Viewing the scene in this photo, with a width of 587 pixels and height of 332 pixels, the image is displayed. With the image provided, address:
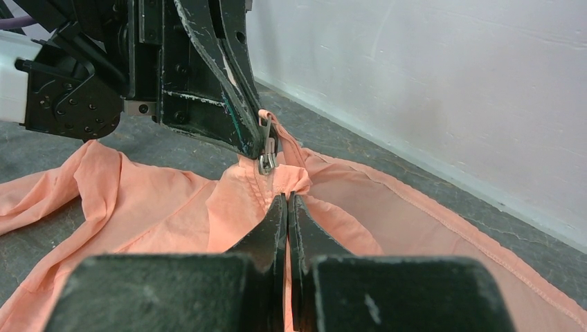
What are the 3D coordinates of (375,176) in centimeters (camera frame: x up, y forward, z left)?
(-1.2, 39.9, -11.1)

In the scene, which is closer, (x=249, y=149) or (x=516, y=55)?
(x=249, y=149)

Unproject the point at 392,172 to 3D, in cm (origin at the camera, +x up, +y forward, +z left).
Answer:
(-0.8, 41.0, -13.8)

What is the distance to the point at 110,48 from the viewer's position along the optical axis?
18.0cm

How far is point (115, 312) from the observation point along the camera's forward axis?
0.100ft

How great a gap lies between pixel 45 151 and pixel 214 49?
1.573ft

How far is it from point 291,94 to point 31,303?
477 mm

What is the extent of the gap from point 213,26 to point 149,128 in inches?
15.45

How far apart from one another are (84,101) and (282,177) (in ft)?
0.440

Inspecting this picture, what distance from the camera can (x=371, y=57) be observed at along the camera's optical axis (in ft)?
1.400

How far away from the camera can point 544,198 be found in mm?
345

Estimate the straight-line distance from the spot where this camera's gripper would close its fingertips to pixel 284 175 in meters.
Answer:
0.017

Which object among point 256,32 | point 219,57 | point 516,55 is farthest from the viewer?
point 256,32

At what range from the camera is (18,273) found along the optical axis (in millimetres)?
319

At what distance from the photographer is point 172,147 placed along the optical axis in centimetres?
46.8

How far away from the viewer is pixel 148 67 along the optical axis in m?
0.182

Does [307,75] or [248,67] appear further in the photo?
[307,75]

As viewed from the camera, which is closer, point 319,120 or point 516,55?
point 516,55

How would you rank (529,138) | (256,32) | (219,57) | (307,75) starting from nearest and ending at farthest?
(219,57)
(529,138)
(307,75)
(256,32)

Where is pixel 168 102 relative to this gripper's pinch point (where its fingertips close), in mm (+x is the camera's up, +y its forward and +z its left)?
(57, 35, 75)

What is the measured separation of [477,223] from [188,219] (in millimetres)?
340

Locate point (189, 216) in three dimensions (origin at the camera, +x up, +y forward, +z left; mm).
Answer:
(-60, 360, 124)

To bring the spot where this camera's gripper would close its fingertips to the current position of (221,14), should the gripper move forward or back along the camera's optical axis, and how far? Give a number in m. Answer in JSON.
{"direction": "forward", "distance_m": 0.020}

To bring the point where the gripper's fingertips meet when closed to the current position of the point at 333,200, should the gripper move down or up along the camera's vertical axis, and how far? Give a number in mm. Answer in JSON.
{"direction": "down", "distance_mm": 25}

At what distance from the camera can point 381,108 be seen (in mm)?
457

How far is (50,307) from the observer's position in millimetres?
283

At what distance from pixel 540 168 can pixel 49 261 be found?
0.541 meters
